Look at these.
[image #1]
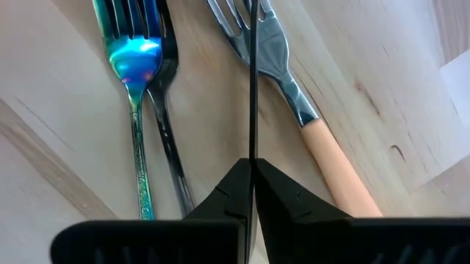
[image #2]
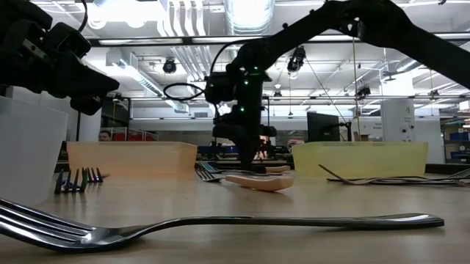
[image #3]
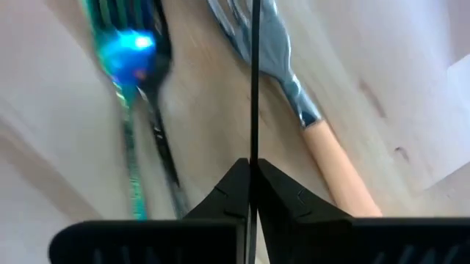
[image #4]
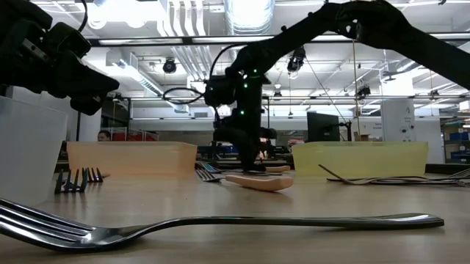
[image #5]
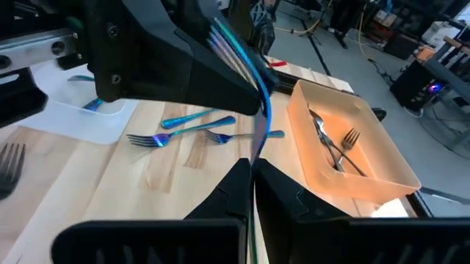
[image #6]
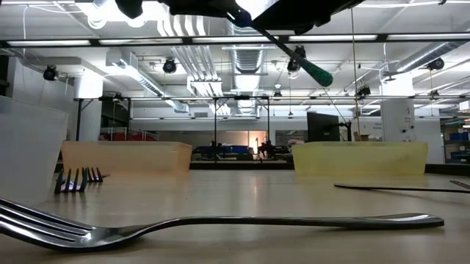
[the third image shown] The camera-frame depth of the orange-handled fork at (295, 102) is one hundred thirteen millimetres.
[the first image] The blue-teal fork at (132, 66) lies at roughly ninety-eight millimetres from the camera.
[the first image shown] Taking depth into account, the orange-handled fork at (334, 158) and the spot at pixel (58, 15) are one hundred thirty-seven millimetres apart.
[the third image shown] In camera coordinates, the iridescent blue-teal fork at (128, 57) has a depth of ninety-seven millimetres.
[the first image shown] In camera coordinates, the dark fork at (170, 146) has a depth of one hundred ten millimetres.
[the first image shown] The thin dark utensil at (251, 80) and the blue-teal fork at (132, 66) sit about fifty-one millimetres from each other.
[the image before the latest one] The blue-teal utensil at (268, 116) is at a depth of one hundred thirteen millimetres.
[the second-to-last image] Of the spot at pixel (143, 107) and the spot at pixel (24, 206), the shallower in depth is the spot at pixel (24, 206).
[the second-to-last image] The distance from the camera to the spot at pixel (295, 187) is seventy-seven millimetres.
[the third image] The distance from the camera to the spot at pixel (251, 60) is one hundred six millimetres.
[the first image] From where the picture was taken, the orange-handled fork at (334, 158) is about one hundred twenty millimetres away.
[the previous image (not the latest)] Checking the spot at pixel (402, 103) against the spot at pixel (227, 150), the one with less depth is the spot at pixel (227, 150).
